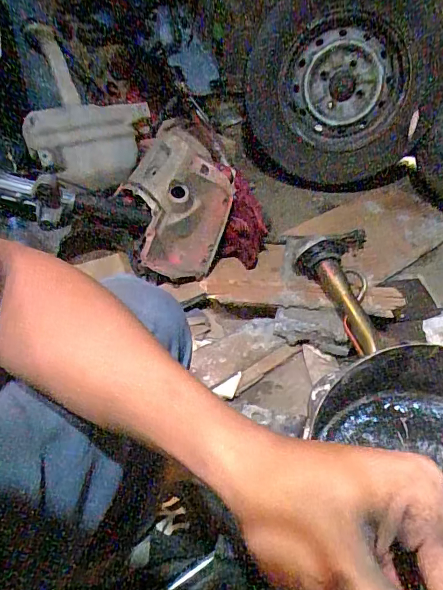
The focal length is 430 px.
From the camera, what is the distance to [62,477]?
36.9cm

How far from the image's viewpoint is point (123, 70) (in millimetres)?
840

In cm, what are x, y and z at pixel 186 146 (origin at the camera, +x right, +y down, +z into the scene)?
(-7.3, -31.0, 89.2)

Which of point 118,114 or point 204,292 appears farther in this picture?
point 118,114

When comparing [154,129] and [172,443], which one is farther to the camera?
[154,129]

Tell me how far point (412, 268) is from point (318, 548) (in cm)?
108.6

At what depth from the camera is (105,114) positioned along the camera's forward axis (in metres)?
0.953

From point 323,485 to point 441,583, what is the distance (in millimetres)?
52

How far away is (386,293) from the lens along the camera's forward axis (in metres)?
0.892

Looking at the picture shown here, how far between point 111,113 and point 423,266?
2.856 feet

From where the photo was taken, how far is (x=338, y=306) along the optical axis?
0.862 m

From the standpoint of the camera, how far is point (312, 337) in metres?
0.874

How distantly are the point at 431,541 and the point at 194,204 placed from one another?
2.757 feet

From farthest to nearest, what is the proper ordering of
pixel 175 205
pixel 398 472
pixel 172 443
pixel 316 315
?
pixel 175 205 → pixel 316 315 → pixel 172 443 → pixel 398 472

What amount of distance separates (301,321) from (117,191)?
488 mm

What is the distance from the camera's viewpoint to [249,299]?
2.805 ft

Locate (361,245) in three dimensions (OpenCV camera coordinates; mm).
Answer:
(345, -123, 1057)

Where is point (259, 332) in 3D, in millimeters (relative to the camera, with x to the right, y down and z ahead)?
(78, 78, 885)

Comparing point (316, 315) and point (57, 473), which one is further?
point (316, 315)

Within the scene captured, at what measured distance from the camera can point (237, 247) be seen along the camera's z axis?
1.016 meters

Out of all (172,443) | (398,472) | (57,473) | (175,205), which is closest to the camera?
(398,472)

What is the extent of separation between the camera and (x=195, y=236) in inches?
37.47

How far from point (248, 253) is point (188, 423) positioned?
815mm
